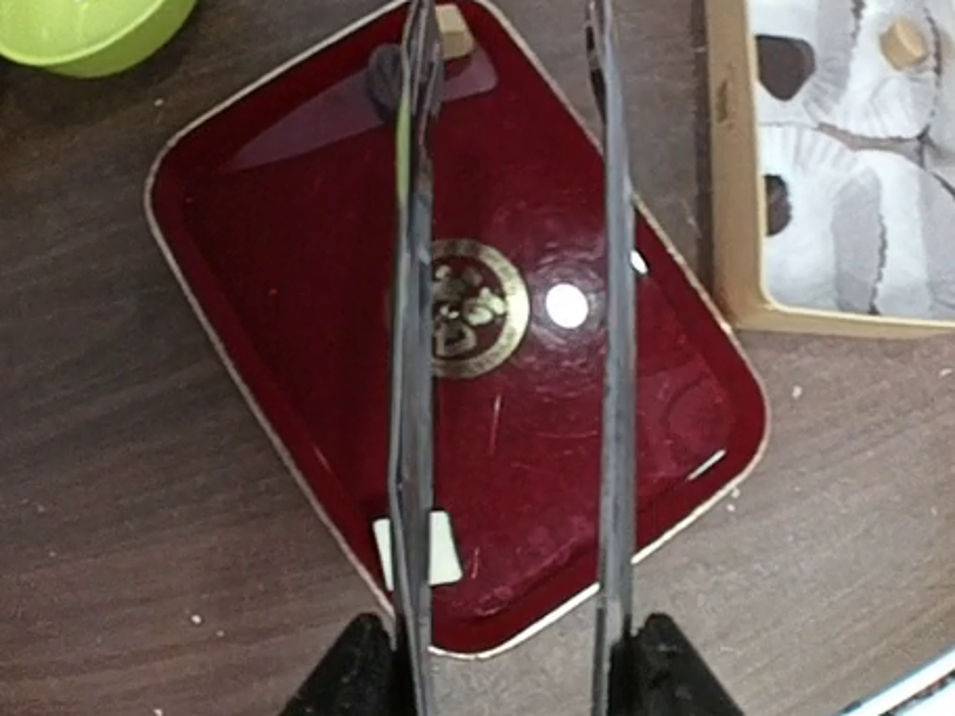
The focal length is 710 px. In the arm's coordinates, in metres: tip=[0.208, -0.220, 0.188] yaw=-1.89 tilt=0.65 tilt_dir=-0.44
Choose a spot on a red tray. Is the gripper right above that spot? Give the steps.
Red tray: at (269, 197)
Going straight down, the gripper lands at: (470, 514)
Gap right in the image ≈ -0.085 m
Gap up in the image ≈ 0.126 m
Image right, in the arm's axes = (cos(yaw), sin(yaw)) = (cos(-1.89), sin(-1.89)) = (-0.314, -0.949)
Image up, in the arm's axes = (-sin(yaw), cos(yaw)) = (0.949, -0.314)
Move = gap right × image right + gap up × image up = -0.085 × (-0.314, -0.949) + 0.126 × (0.949, -0.314) = (0.146, 0.041) m
New position = tip + move = (0.208, -0.220) + (0.146, 0.041) = (0.354, -0.179) m
Distance to move = √(0.146² + 0.041²) = 0.152 m
Lined up (within 0.02 m)? 0.152 ≥ 0.02, so no
